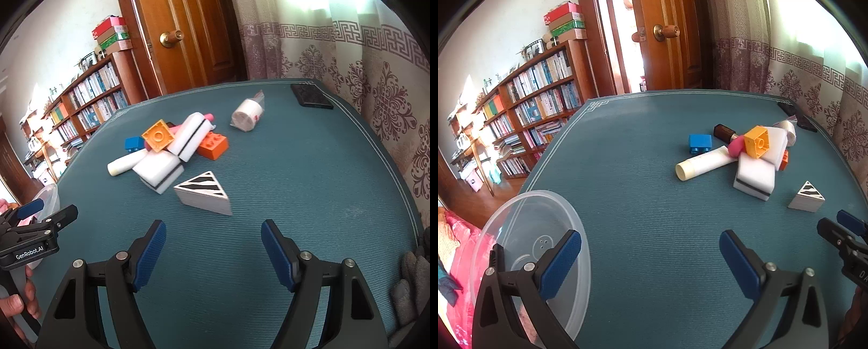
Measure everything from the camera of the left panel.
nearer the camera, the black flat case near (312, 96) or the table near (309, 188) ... The table.
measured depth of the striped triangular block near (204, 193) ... 5.7 in.
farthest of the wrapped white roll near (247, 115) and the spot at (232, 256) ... The wrapped white roll near (247, 115).
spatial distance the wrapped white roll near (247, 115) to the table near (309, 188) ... 5.1 in.
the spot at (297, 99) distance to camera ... 11.8 in.
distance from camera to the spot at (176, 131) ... 8.7 in.
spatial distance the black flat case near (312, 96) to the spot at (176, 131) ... 12.0 in.
